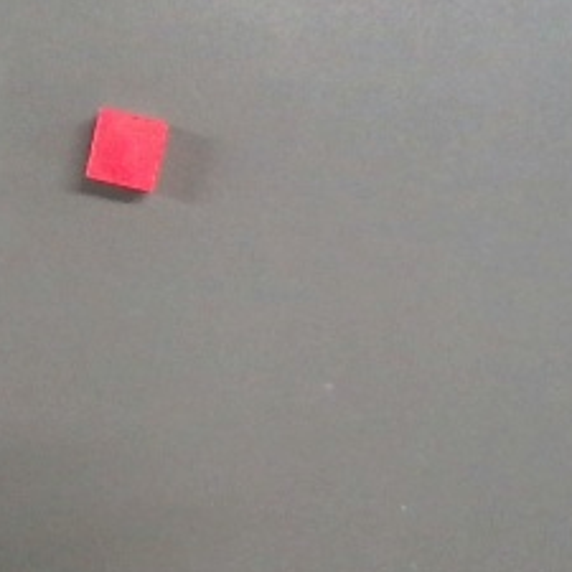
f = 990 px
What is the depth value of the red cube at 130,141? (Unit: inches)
20.4 in
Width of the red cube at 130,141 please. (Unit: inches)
1.5 in
